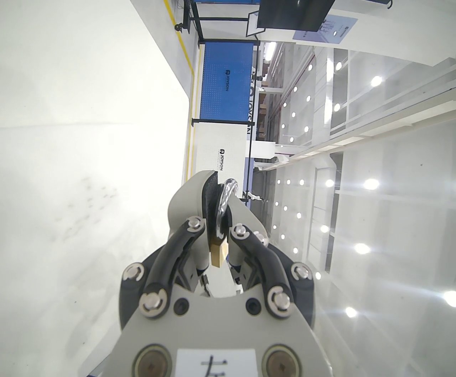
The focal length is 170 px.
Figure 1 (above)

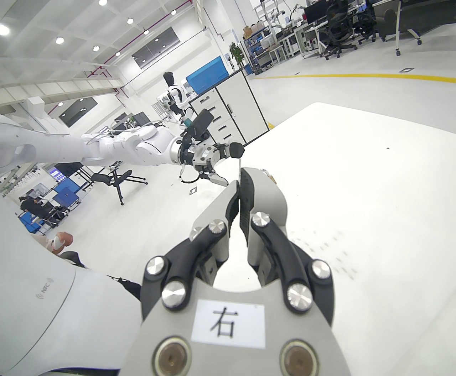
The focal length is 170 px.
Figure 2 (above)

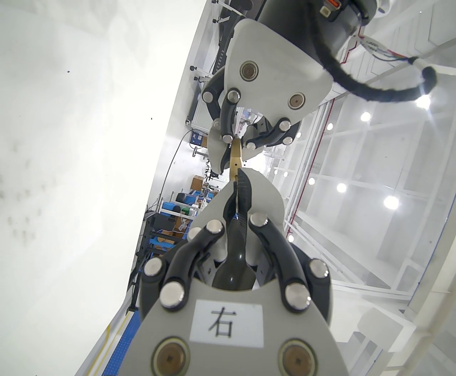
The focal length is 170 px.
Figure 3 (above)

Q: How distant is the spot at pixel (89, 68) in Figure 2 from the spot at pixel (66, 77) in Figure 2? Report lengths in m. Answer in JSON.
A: {"estimate_m": 0.83}
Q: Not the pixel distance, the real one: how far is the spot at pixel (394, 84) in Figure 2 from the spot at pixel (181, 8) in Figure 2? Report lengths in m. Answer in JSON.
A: {"estimate_m": 6.93}
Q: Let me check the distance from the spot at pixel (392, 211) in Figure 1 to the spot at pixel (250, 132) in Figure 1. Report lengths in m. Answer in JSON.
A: {"estimate_m": 4.36}
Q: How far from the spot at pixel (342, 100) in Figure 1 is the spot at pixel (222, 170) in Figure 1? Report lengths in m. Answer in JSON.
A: {"estimate_m": 5.03}
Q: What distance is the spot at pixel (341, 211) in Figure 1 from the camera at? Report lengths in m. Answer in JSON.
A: {"estimate_m": 5.78}
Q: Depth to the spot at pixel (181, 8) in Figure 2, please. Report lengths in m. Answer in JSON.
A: {"estimate_m": 5.36}
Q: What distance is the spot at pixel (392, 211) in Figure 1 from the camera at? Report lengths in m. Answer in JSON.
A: {"estimate_m": 4.21}
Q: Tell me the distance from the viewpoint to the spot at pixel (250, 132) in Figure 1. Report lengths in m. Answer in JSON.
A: {"estimate_m": 3.41}
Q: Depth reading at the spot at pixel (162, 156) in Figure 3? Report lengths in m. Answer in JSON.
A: {"estimate_m": 2.54}
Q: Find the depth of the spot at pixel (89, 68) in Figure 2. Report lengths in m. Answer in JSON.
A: {"estimate_m": 5.20}
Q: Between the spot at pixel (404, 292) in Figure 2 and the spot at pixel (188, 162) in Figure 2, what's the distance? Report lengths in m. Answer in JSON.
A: {"estimate_m": 0.45}
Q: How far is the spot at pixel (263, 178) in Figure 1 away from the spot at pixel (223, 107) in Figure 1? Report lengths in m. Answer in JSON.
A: {"estimate_m": 6.56}
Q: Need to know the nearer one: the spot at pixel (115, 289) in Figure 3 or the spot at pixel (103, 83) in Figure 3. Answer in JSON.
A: {"estimate": "spot at pixel (103, 83) in Figure 3"}
